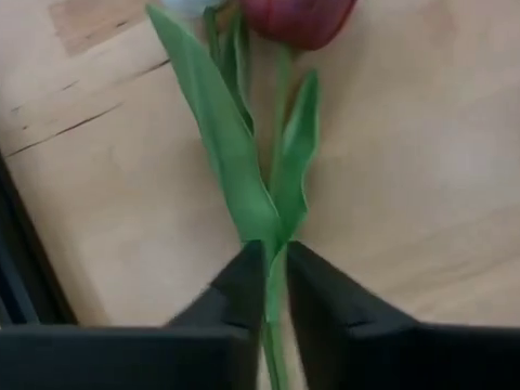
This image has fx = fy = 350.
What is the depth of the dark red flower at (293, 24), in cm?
12.7
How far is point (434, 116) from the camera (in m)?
0.15
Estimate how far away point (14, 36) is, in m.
0.17
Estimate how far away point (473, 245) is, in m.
0.15
